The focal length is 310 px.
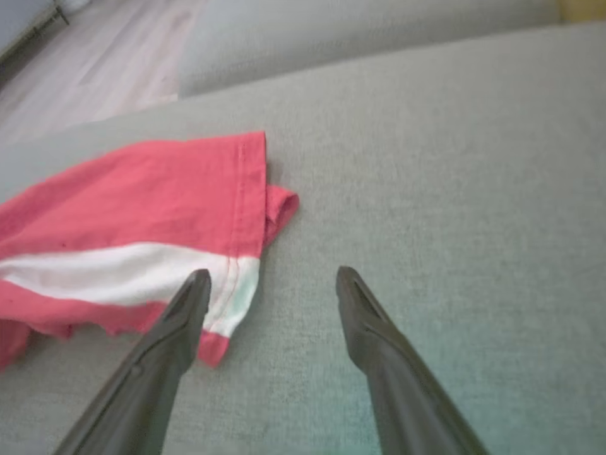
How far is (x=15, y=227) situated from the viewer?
0.19m

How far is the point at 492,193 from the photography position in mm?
186

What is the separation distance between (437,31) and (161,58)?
1.36m

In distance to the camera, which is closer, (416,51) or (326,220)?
(326,220)

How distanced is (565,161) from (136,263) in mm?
245

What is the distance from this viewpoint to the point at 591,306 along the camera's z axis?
0.470 ft

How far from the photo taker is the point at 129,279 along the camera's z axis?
0.15 meters

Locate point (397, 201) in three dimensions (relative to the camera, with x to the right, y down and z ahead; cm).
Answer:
(5.5, -1.4, 19.1)

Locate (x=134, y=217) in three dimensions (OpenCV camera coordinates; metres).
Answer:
(-0.094, -0.006, 0.165)

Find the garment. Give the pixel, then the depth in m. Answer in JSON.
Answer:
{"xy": [117, 240], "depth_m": 0.157}

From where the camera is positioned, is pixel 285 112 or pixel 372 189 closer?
pixel 372 189

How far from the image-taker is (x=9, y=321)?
151 mm

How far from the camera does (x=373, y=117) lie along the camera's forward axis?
0.24m

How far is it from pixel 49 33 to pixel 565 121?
3236 mm

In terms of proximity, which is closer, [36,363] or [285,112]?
[36,363]

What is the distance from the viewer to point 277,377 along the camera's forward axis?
0.468 feet

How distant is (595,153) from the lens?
0.19 metres

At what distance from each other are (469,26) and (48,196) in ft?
1.68
